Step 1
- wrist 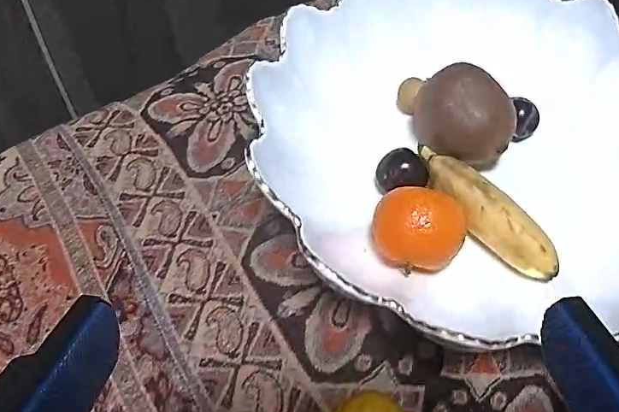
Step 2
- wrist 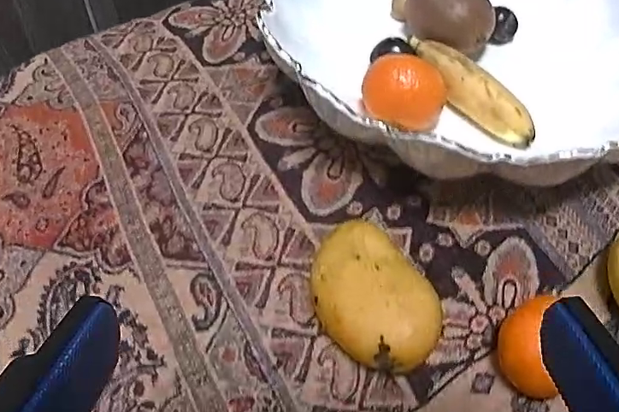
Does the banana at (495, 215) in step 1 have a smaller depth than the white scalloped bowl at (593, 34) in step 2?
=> Yes.
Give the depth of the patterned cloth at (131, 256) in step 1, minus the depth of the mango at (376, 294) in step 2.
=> 7.5 cm.
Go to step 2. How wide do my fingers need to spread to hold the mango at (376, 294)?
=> 4.9 cm.
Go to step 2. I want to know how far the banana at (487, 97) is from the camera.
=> 29.3 cm.
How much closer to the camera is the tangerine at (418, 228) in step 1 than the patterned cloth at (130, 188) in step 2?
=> 4.2 cm.
